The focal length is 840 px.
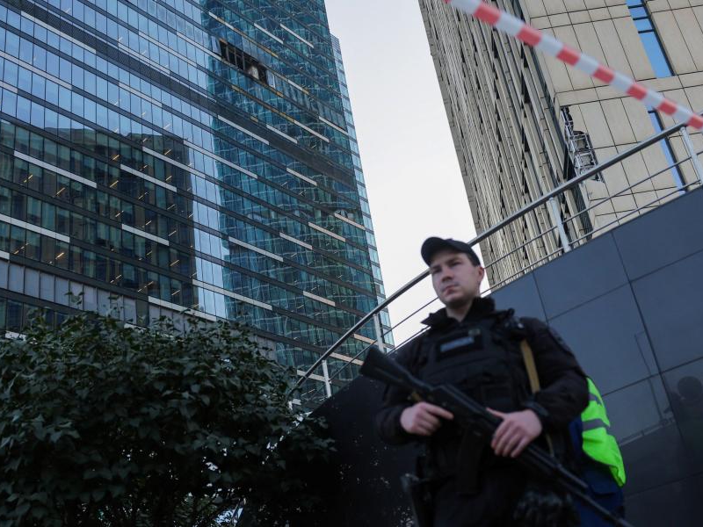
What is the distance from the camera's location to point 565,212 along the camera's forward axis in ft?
103

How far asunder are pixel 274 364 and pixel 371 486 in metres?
2.79

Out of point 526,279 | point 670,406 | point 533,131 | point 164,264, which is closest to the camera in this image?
point 670,406

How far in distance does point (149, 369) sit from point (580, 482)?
8.01 m

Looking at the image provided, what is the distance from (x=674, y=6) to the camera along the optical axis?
28.8 meters

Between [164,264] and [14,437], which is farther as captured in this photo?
[164,264]

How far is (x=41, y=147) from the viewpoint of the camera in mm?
66701

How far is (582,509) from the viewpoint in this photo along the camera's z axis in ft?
14.9

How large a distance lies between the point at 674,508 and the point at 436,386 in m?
5.68

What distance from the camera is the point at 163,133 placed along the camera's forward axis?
7909 centimetres

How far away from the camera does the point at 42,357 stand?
1151cm

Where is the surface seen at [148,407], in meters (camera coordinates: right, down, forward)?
(-2.68, 1.90, 11.01)

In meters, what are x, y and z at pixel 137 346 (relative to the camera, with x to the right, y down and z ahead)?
(-3.03, 1.18, 11.84)

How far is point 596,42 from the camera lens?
27.8m

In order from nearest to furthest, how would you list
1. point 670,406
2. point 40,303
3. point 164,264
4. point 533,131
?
point 670,406
point 533,131
point 40,303
point 164,264

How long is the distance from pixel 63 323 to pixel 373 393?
487 cm

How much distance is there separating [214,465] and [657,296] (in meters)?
6.22

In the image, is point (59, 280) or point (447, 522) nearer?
point (447, 522)

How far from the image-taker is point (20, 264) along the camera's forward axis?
6093 cm

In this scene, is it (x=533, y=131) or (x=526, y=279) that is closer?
(x=526, y=279)

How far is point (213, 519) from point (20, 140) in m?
58.7

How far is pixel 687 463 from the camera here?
29.0ft

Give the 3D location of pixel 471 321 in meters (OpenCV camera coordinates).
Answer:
(0.65, 0.31, 4.57)
